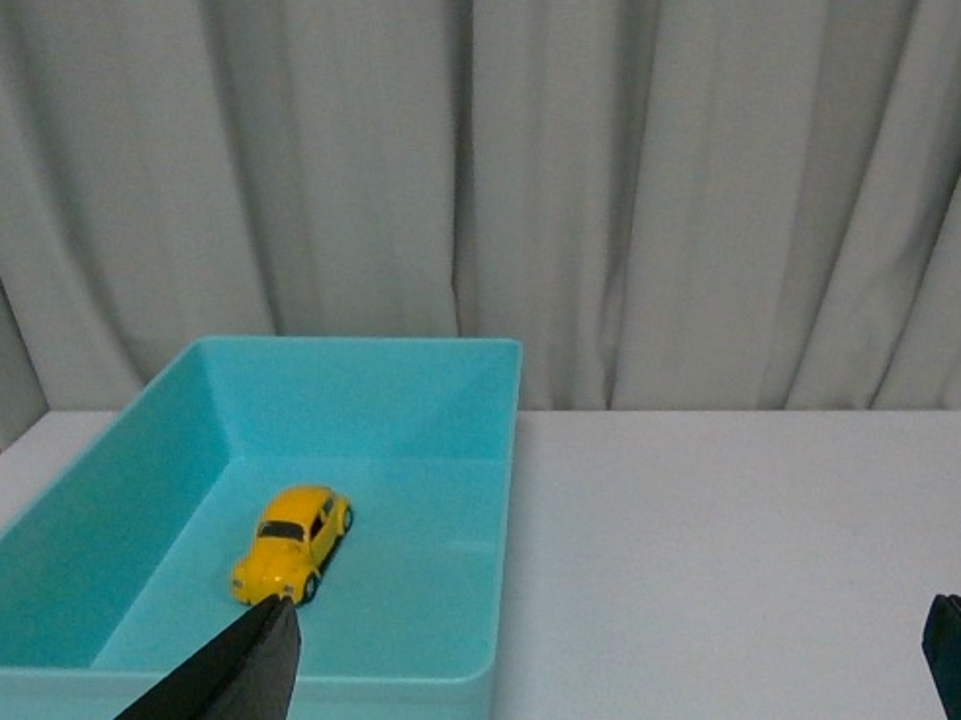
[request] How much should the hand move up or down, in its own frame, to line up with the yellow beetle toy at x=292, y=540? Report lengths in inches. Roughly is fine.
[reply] down by 8
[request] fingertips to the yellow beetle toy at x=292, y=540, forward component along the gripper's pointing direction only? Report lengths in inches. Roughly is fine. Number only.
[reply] 11
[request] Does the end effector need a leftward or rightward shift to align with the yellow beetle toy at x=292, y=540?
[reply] left
